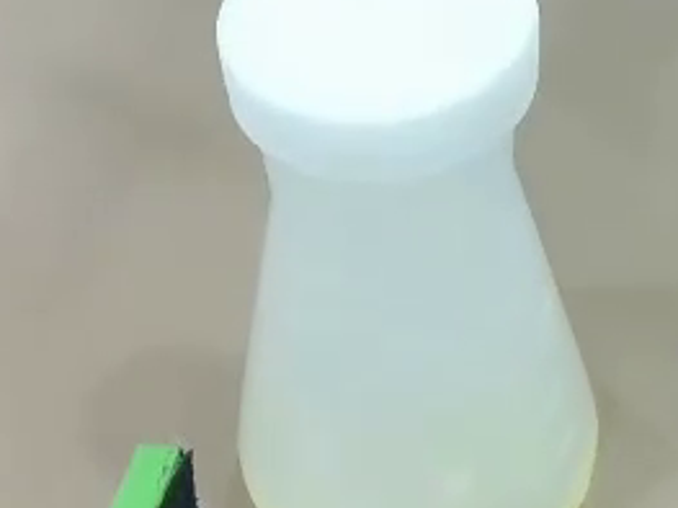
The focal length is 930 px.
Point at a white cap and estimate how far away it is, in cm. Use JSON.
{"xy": [375, 37], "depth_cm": 13.8}
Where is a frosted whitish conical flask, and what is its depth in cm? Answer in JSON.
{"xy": [416, 398], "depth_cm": 18.1}
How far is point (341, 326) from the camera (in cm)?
16.8
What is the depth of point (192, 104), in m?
0.369
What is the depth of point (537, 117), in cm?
36.2
